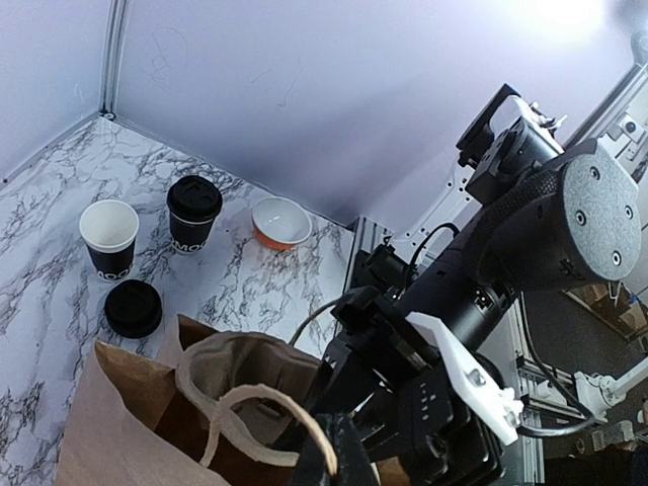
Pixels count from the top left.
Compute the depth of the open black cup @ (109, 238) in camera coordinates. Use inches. 15.5in
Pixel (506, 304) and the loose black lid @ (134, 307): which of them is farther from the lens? the loose black lid @ (134, 307)
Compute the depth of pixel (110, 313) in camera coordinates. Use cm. 41.1cm
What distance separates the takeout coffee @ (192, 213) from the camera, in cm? 47.5cm
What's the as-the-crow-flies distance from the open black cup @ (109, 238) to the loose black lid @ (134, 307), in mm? 105mm
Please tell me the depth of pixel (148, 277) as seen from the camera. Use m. 0.498m
